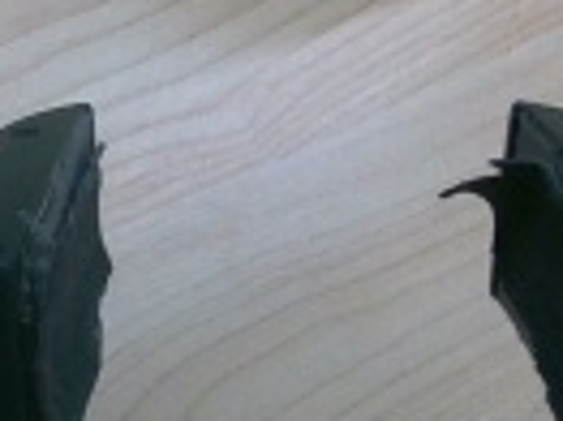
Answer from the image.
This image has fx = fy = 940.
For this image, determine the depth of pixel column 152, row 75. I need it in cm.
21.7
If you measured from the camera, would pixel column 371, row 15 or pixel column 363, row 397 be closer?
pixel column 363, row 397
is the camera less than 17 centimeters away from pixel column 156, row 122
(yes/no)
no
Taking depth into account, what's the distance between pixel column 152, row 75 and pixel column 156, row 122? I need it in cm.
1.3
